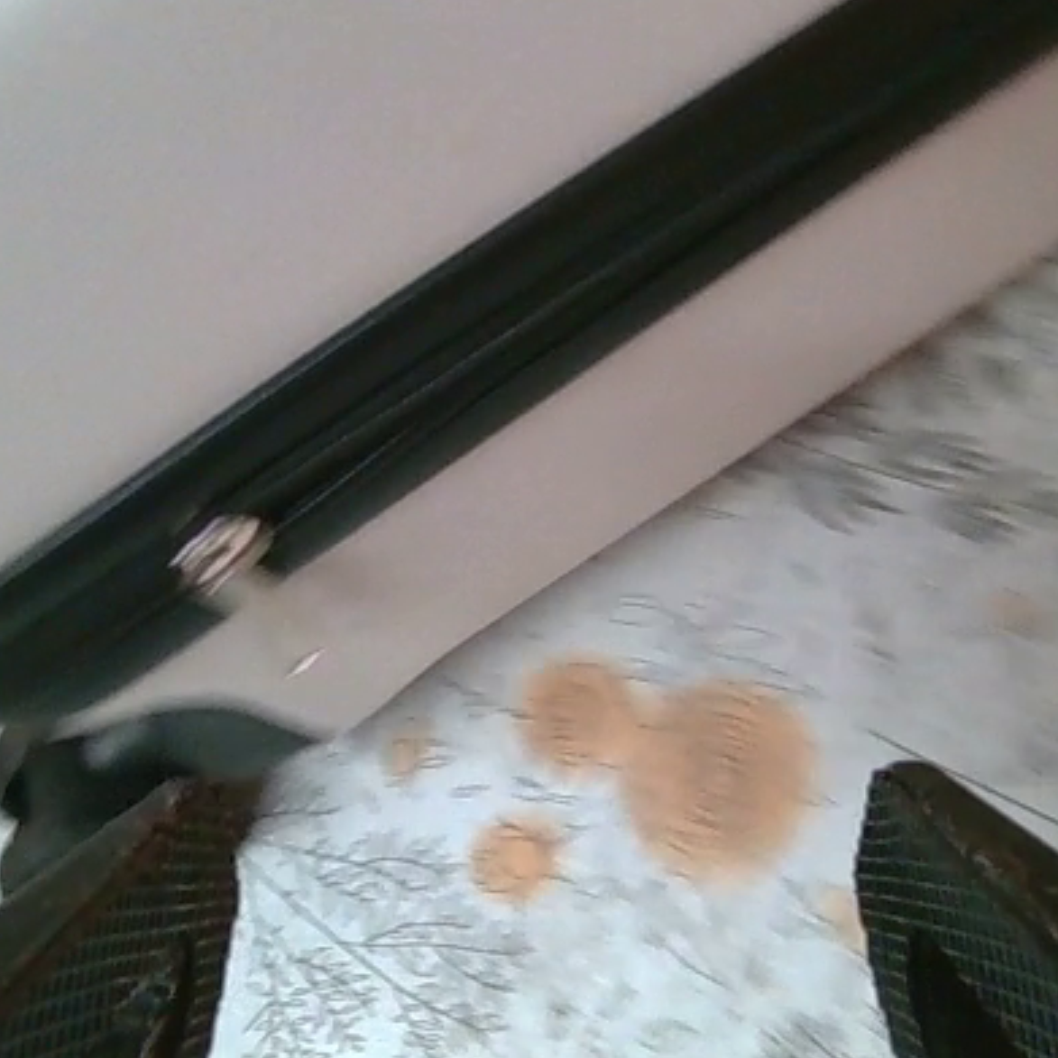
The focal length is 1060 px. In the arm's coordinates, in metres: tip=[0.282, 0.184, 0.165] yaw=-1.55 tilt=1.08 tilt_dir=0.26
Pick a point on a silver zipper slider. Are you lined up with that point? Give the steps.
Silver zipper slider: at (225, 572)
Spot straight below the gripper: (863, 980)
Gap right in the image ≈ -0.077 m
Gap up in the image ≈ 0.058 m
Image right, in the arm's axes = (cos(yaw), sin(yaw)) = (cos(-1.55), sin(-1.55)) = (0.021, -1.000)
Image up, in the arm's axes = (-sin(yaw), cos(yaw)) = (1.000, 0.021)
Move = gap right * image right + gap up * image up = -0.077 * (0.021, -1.000) + 0.058 * (1.000, 0.021) = (0.056, 0.078) m
Goal = tip + move = (0.282, 0.184) + (0.056, 0.078) = (0.338, 0.262) m
Distance to move = sqrt(0.056^2 + 0.078^2) = 0.096 m
Lined up (within 0.02 m)? 0.096 >= 0.02, so no
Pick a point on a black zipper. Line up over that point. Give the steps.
Black zipper: at (320, 450)
Spot straight below the gripper: (863, 980)
Gap right in the image ≈ -0.053 m
Gap up in the image ≈ 0.073 m
Image right, in the arm's axes = (cos(yaw), sin(yaw)) = (cos(-1.55), sin(-1.55)) = (0.021, -1.000)
Image up, in the arm's axes = (-sin(yaw), cos(yaw)) = (1.000, 0.021)
Move = gap right * image right + gap up * image up = -0.053 * (0.021, -1.000) + 0.073 * (1.000, 0.021) = (0.072, 0.055) m
Goal = tip + move = (0.282, 0.184) + (0.072, 0.055) = (0.354, 0.239) m
Distance to move = sqrt(0.072^2 + 0.055^2) = 0.091 m
Lined up already (within 0.02 m)? 0.091 >= 0.02, so no
